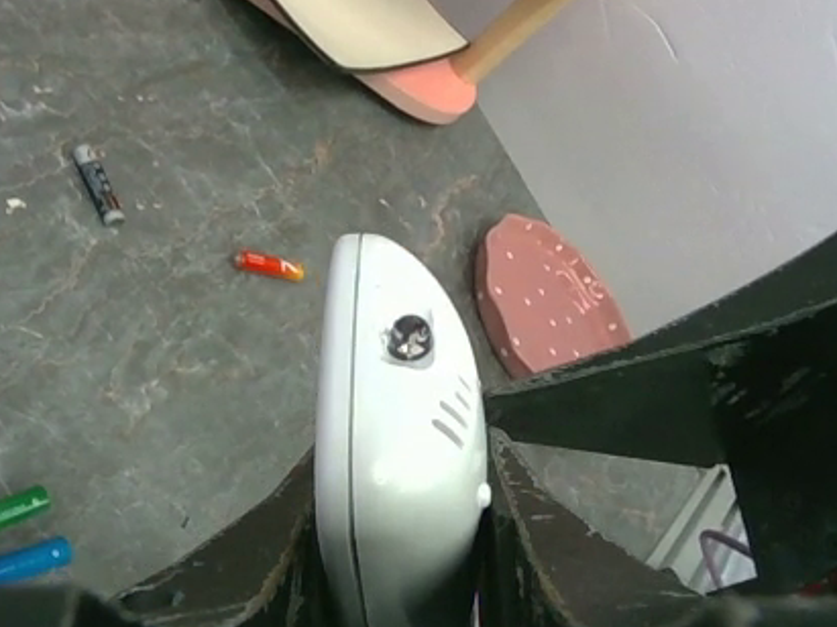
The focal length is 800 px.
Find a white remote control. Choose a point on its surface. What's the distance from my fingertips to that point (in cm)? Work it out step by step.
Where the fingertips would meet: pixel (413, 450), depth: about 14.9 cm
White remote control: pixel (396, 446), depth: about 8.5 cm
Forward = object depth - fingertip depth = 8.5 - 14.9 = -6.4 cm
Right of the fingertips: about -0.1 cm
Down from the fingertips: about -0.9 cm
Distance = sqrt(forward^2 + right^2 + down^2) = sqrt((-6.4)^2 + (-0.1)^2 + (-0.9)^2) = 6.5 cm
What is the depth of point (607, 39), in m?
0.723
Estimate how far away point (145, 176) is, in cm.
42.2
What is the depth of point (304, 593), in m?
0.077
